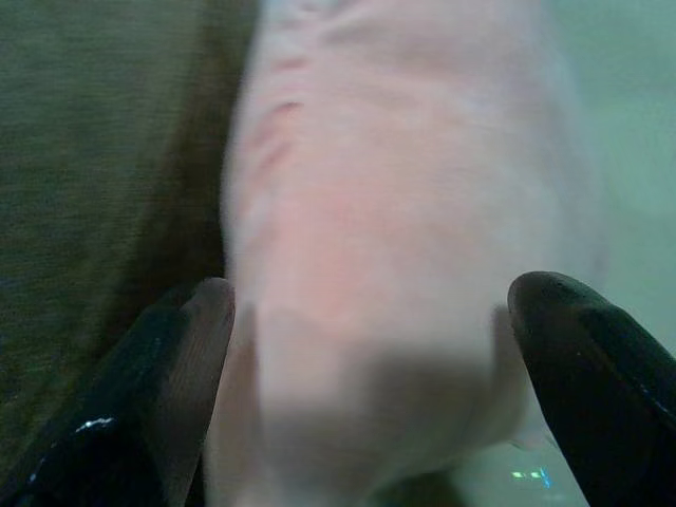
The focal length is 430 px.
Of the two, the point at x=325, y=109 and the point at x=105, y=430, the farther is the point at x=325, y=109.
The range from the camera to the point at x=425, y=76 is 144 millimetres.
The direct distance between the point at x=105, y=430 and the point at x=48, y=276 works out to 86 millimetres.
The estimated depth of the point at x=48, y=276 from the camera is 125 millimetres.
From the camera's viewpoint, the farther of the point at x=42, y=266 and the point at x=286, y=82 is the point at x=286, y=82.
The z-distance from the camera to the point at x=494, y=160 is 140 millimetres.
